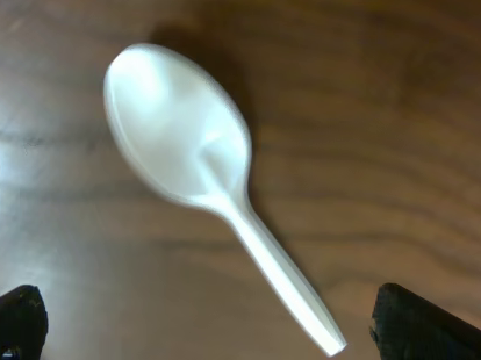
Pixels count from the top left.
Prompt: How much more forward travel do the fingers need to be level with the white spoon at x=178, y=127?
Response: about 0.049 m

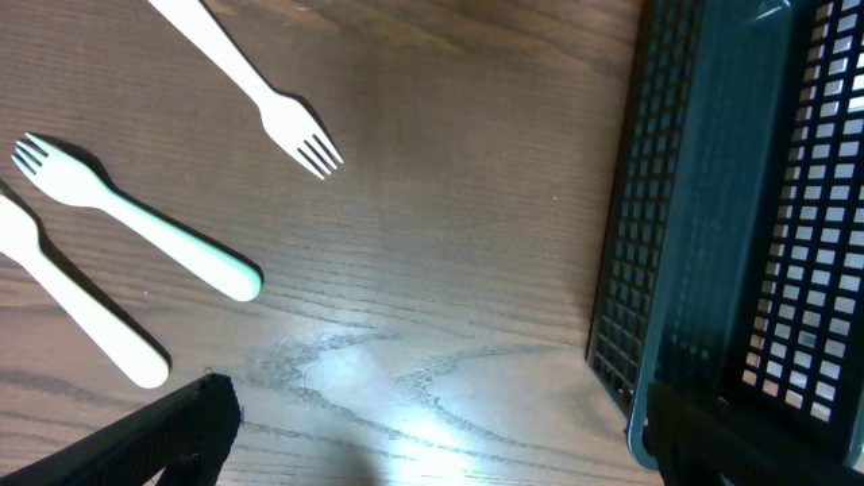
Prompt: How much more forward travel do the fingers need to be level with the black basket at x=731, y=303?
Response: about 0.182 m

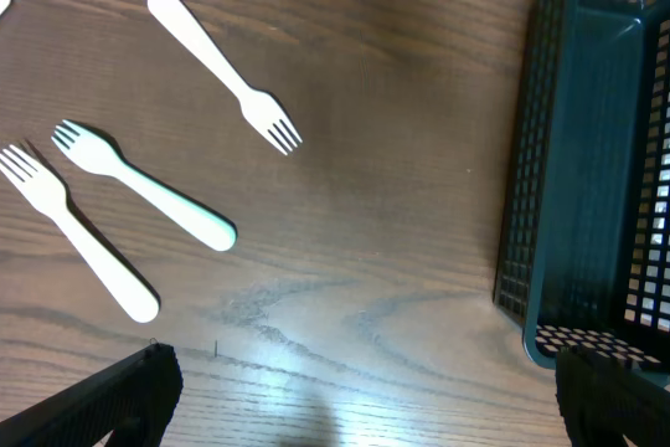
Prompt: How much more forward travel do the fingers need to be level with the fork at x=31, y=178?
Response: about 0.214 m

